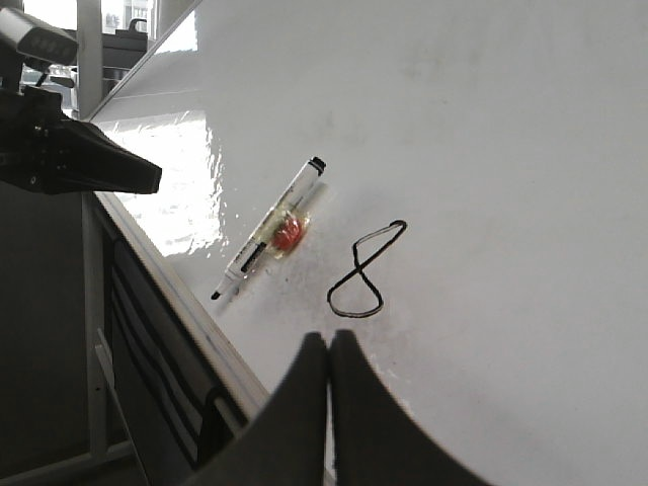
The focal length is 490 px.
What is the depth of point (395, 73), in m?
0.44
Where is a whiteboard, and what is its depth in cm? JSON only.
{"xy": [484, 124], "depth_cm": 34.7}
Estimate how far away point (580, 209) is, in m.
0.28
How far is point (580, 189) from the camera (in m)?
0.28
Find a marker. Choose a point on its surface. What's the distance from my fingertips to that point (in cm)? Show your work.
Where the fingertips would meet: pixel (330, 367), depth ≈ 11.7 cm
Marker: pixel (239, 267), depth ≈ 38.5 cm
Forward = object depth - fingertip depth = 38.5 - 11.7 = 26.8 cm
Right of the fingertips ≈ -7.0 cm
Down from the fingertips ≈ -0.4 cm
Distance = sqrt(forward^2 + right^2 + down^2) = sqrt(26.8^2 + (-7.0)^2 + (-0.4)^2) = 27.7 cm
